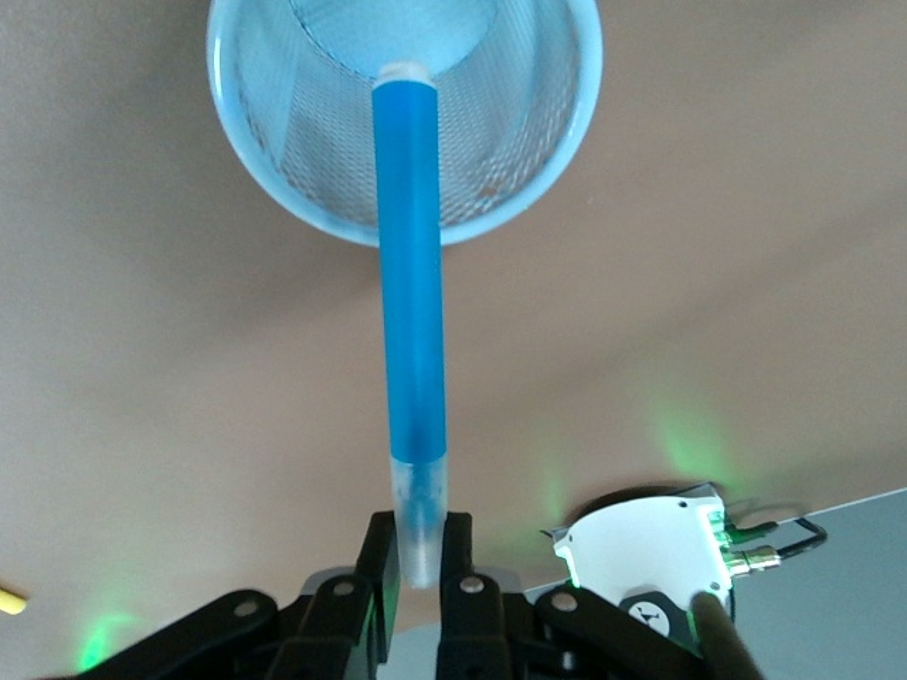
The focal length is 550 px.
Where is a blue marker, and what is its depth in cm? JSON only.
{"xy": [404, 95], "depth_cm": 11.6}
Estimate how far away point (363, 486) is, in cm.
49.4
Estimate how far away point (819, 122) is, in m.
0.252
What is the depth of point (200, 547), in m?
0.571
